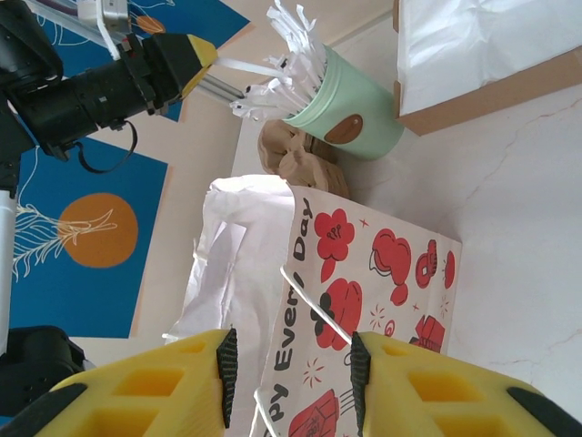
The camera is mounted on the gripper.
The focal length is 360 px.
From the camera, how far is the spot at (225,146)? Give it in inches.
38 inches
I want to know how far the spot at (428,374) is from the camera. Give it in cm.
7 centimetres
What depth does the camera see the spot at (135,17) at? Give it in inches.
29 inches
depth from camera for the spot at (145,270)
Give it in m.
0.82 metres
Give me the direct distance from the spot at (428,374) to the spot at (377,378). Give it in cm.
1 centimetre
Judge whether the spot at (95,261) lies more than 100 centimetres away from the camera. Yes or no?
no
